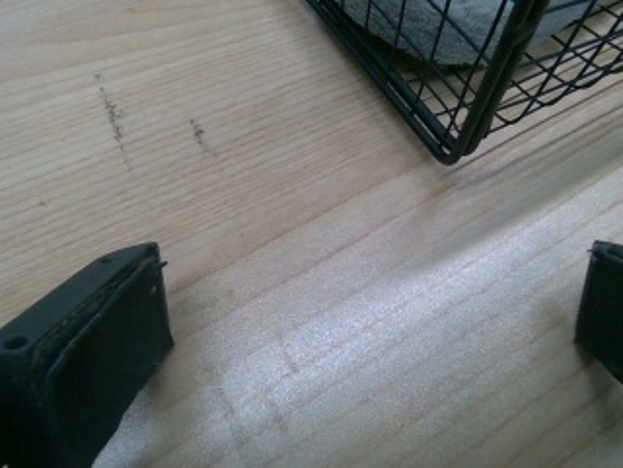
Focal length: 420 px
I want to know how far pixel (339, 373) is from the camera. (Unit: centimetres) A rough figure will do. Around 10 cm.
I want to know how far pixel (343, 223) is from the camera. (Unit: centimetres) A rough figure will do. Around 11 cm.
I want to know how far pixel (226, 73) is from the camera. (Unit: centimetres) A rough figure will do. Around 14 cm.
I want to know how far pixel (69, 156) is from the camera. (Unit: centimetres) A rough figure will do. Around 13 cm.
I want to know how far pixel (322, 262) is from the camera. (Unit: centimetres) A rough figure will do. Around 11 cm.
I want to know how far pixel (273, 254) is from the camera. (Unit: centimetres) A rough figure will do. Around 11 cm.
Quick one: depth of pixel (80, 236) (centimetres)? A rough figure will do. Around 11 cm.
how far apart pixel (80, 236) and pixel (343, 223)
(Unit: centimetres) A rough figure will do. Around 7 cm.
